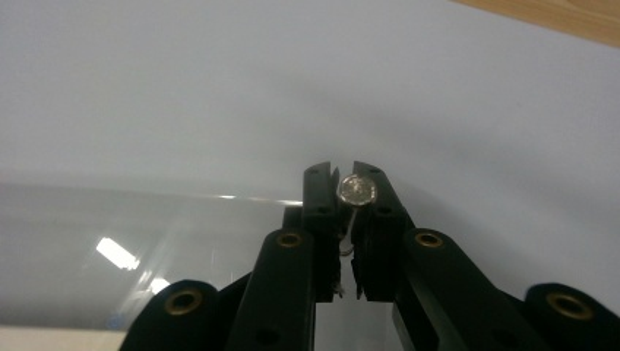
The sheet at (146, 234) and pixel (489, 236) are 0.152 m apart.
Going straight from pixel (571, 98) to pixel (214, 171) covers 0.179 m.
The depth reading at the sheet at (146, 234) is 0.148 m.
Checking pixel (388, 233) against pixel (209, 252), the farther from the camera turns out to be pixel (209, 252).
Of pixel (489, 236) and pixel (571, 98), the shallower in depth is pixel (489, 236).
